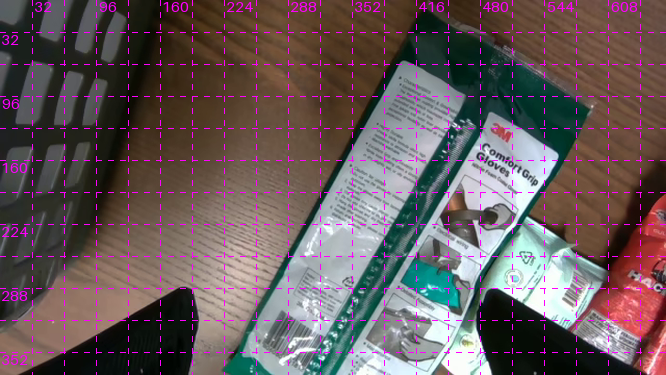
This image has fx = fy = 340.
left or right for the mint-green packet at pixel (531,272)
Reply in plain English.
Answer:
Should be right.
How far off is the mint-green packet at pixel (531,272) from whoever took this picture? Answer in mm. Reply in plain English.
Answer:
Looks like 234 mm.
